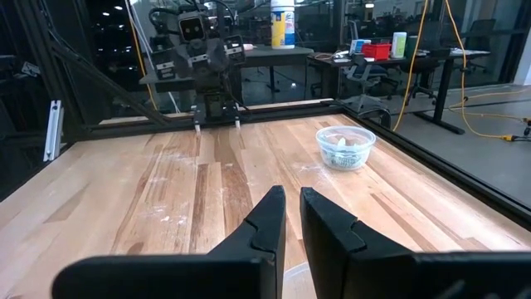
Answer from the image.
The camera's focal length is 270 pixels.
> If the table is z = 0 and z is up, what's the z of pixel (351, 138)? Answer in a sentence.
Its height is 3.5 cm.
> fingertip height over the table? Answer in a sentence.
The tips are 18.0 cm up.
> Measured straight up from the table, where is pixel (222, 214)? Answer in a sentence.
Its height is 0.0 cm.
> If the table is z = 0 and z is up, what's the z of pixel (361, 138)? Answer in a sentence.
It's 3.9 cm up.
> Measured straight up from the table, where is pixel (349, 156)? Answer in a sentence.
Its height is 2.9 cm.
